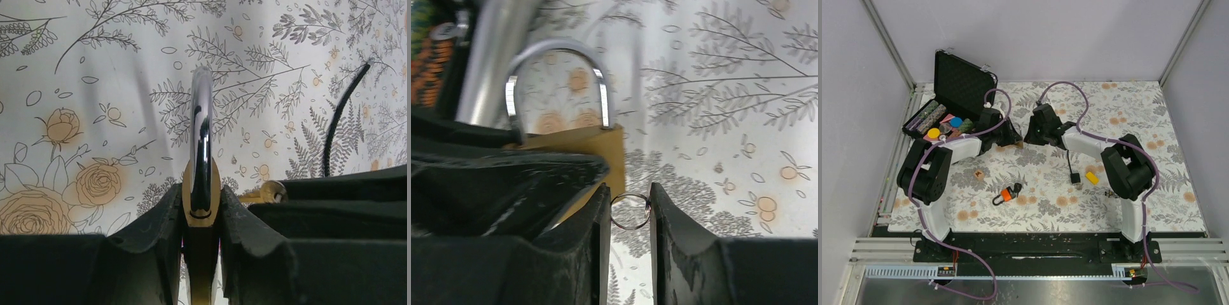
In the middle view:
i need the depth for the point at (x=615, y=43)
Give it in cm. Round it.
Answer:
20 cm.
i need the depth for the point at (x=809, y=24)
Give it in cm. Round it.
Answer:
14 cm.
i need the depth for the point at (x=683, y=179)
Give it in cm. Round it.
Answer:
19 cm.
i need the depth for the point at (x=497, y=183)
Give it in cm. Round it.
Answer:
13 cm.
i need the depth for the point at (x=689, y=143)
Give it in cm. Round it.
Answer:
19 cm.
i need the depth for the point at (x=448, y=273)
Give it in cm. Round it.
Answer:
3 cm.
